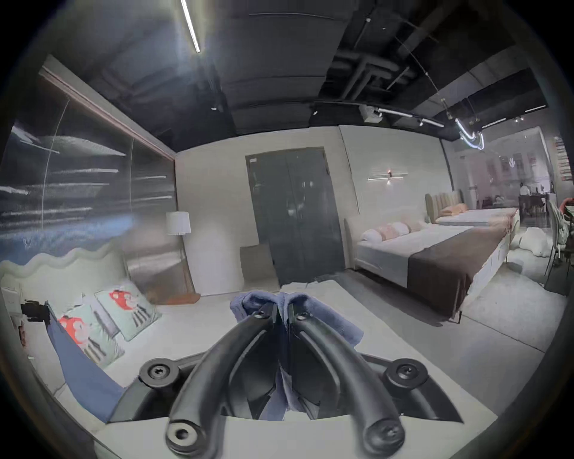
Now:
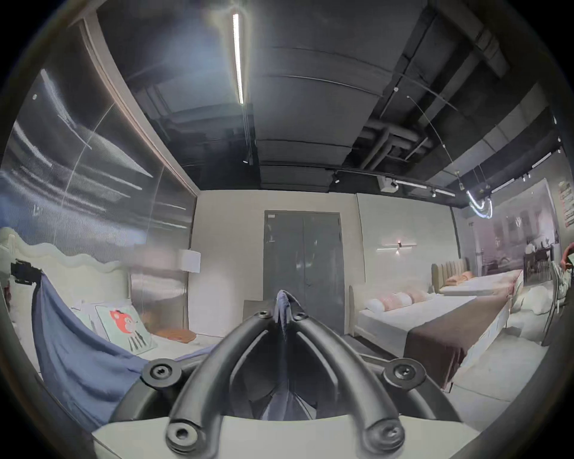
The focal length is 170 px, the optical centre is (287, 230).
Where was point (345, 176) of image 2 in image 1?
[324, 107]
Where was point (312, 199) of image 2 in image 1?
[293, 137]
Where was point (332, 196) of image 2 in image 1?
[313, 131]
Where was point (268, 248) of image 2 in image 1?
[256, 193]
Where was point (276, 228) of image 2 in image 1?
[260, 172]
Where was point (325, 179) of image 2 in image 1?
[303, 114]
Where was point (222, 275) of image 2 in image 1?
[215, 230]
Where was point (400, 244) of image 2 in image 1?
[390, 173]
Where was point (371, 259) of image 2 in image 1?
[362, 190]
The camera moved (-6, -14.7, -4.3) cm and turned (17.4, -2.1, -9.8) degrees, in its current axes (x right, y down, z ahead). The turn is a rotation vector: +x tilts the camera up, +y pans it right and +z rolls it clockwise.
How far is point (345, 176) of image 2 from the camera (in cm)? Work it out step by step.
Same point in image 1: (324, 107)
Lens distortion: too large to triangulate
Estimated depth ~ 350.0 cm
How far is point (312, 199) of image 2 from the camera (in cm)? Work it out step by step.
Same point in image 1: (293, 137)
Lens distortion: too large to triangulate
Estimated depth ~ 325.7 cm
